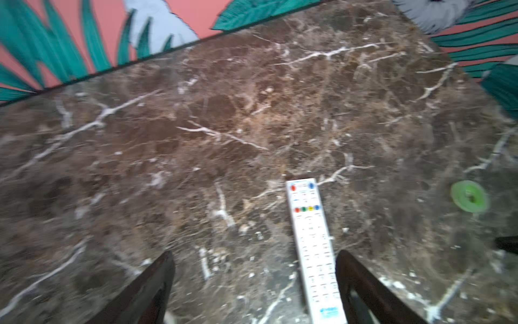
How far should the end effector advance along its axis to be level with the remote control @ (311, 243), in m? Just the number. 0.120
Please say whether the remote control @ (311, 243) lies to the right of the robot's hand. yes
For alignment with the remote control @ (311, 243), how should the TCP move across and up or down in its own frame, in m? right: 0.086 and down: 0.137
